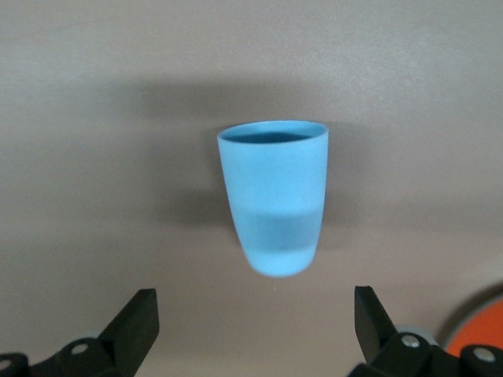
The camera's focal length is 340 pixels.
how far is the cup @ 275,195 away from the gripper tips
Straight-line range from the fingertips to the cup @ 275,195: 7 centimetres.
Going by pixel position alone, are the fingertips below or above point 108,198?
In the 2D image, the fingertips are below point 108,198.
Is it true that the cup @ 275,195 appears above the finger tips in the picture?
Yes.
